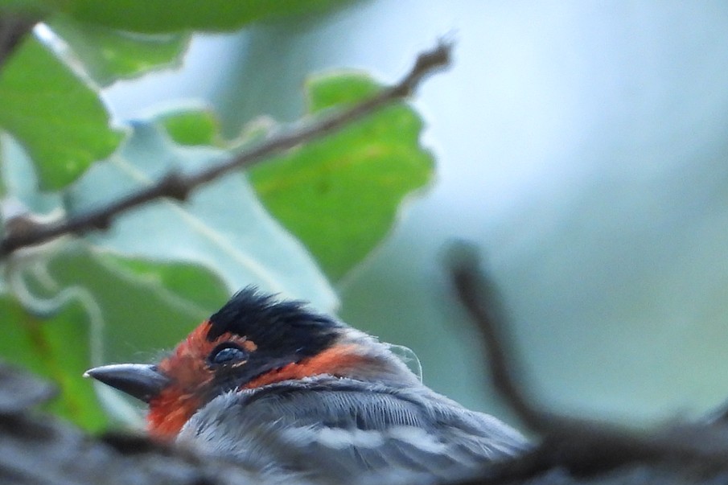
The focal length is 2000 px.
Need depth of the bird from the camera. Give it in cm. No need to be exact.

I'd say 28 centimeters.

